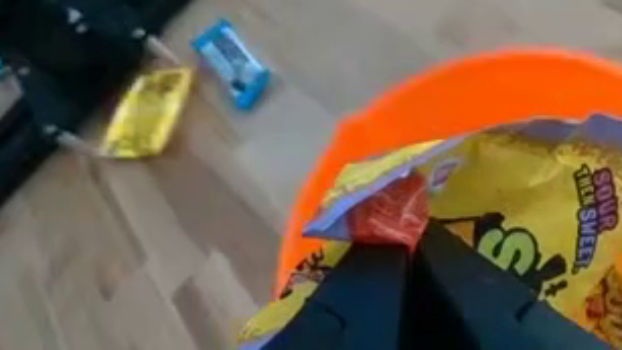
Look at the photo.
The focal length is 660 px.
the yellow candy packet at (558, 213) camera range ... 0.111 m
